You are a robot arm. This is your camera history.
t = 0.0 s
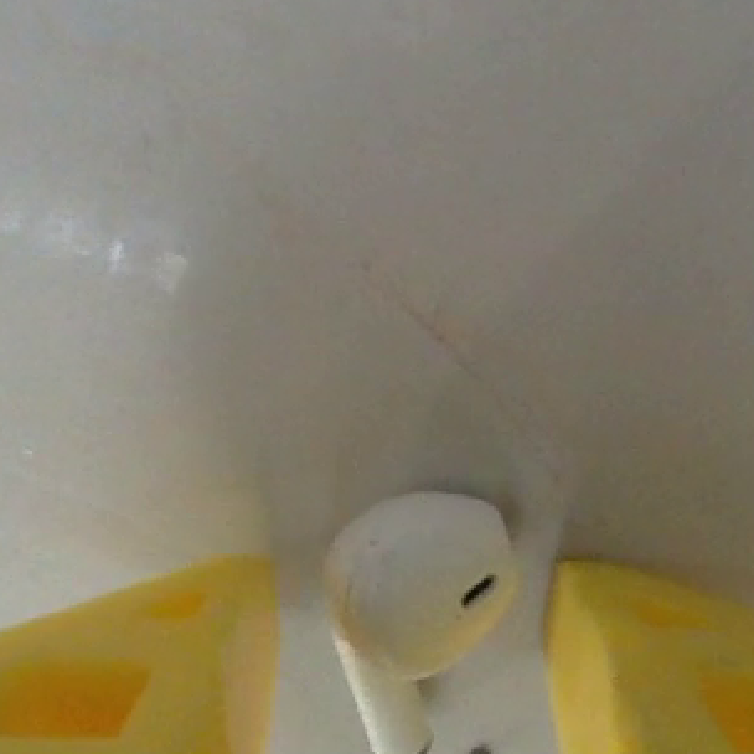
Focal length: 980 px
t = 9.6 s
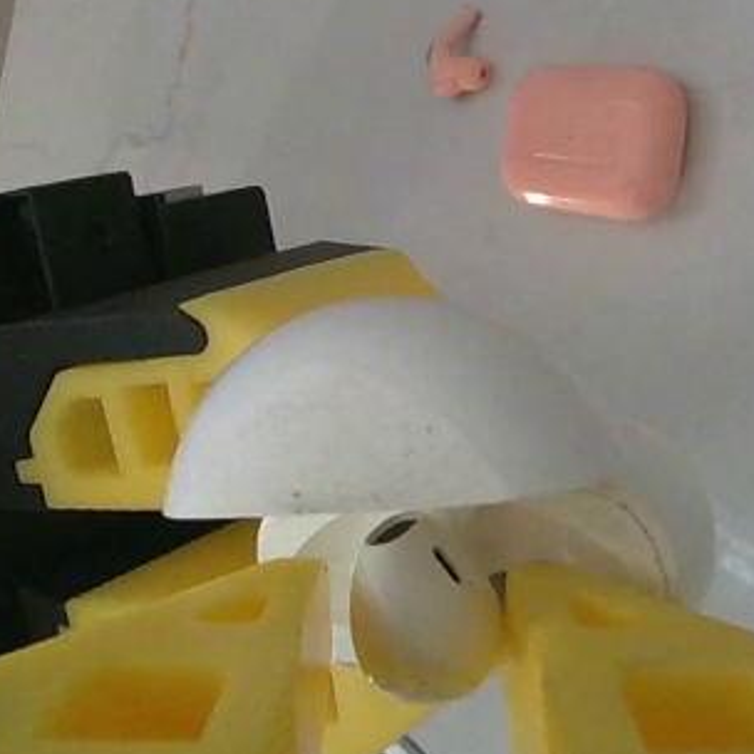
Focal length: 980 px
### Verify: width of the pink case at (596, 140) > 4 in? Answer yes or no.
no

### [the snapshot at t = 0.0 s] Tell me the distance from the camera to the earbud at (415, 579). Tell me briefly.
3.2 in or so.

